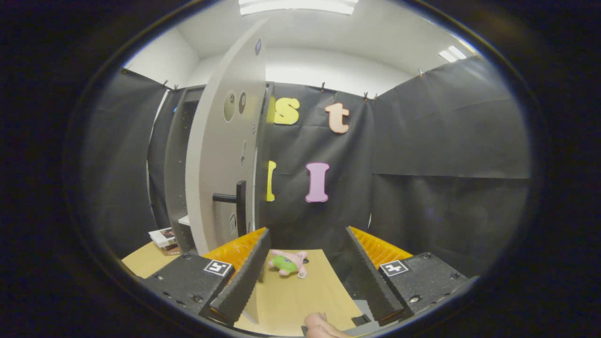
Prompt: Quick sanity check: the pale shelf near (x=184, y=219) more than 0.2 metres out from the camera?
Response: Yes.

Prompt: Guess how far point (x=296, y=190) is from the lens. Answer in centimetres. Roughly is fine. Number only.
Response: 99

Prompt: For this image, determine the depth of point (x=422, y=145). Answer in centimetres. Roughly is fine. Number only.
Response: 59

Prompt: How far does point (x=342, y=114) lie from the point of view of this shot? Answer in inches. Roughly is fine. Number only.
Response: 38

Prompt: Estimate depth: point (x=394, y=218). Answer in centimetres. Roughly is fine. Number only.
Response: 78

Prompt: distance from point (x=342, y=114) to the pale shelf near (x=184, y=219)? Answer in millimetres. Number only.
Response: 1162

